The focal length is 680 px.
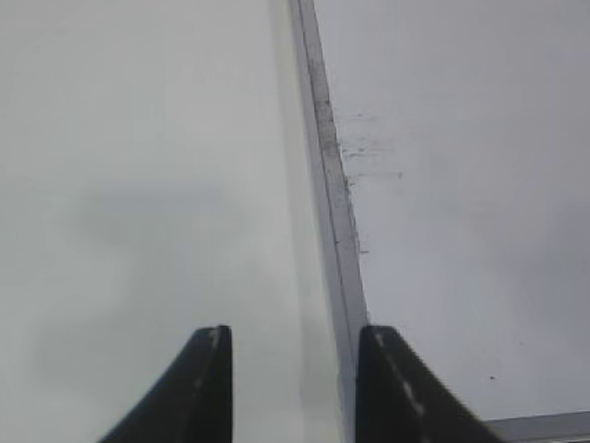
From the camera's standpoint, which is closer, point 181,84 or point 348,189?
point 348,189

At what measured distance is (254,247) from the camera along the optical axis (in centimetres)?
37.7

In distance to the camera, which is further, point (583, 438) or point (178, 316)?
point (178, 316)

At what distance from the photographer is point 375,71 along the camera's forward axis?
1.481ft

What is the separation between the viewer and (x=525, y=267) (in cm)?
35.7

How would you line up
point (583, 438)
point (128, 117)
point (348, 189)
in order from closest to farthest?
point (583, 438)
point (348, 189)
point (128, 117)

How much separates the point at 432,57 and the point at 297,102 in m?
0.098

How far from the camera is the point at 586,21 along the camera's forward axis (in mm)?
467

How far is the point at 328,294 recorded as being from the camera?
0.357 meters

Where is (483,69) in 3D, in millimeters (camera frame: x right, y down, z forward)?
(123, -100, 446)

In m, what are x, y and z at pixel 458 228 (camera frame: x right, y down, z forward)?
(0.089, 0.004, 0.373)

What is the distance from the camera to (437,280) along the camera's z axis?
0.355 metres

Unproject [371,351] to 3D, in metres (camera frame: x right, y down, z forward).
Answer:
(0.012, 0.020, 0.107)

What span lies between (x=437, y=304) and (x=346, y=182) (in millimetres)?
91

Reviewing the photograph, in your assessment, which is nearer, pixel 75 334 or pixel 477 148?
pixel 75 334

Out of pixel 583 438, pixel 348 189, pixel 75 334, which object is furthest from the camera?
pixel 348 189

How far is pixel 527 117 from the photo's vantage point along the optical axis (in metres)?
0.419

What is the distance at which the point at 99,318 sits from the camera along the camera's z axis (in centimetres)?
35.5

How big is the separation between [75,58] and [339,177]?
22.1 centimetres

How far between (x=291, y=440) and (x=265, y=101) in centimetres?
22.4

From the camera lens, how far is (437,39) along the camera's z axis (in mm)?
466

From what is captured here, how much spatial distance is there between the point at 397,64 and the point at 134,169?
0.614 feet

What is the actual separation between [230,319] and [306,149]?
0.123 meters
